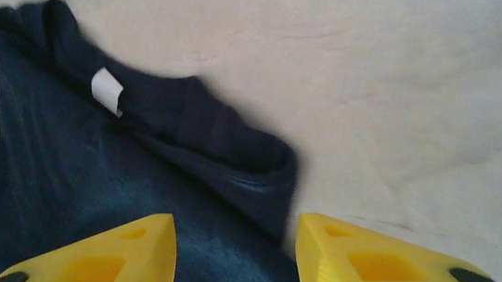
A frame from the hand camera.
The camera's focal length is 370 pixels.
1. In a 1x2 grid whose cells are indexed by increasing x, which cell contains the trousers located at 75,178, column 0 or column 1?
Column 0.
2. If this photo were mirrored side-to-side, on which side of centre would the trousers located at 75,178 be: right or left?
Right.
